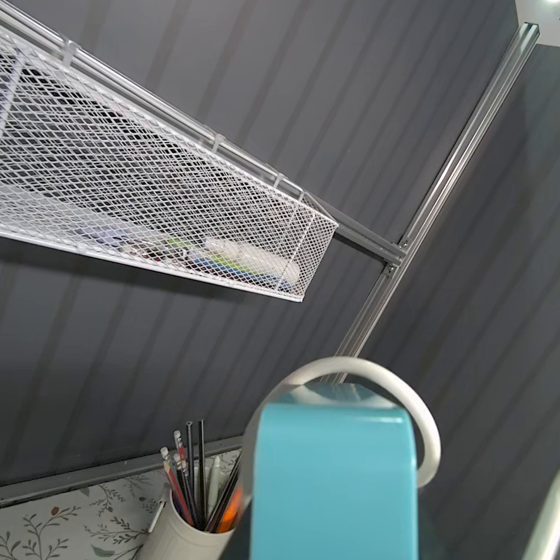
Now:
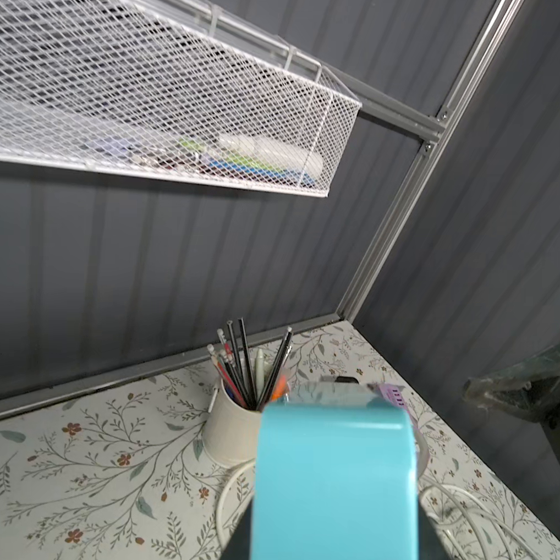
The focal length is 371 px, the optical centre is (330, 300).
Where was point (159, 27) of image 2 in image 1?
[171, 148]
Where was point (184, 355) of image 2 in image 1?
[127, 463]
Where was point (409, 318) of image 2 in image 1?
hidden
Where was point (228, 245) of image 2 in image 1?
[195, 343]
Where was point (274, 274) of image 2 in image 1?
[238, 377]
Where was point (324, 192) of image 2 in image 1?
[299, 297]
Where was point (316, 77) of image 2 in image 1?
[298, 199]
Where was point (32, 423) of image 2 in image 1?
out of view
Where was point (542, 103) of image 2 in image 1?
[487, 241]
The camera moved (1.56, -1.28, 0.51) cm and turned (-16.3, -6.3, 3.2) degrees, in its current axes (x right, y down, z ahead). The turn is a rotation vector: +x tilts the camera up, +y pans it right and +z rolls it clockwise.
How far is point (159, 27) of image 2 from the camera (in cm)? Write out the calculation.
Same point in image 1: (171, 148)
Lens distortion: small, but non-square pixels can throw off triangulation
Depth ≈ 32.1 cm
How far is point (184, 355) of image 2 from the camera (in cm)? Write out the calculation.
Same point in image 1: (127, 463)
Lens distortion: small, but non-square pixels can throw off triangulation
Depth ≈ 63.4 cm
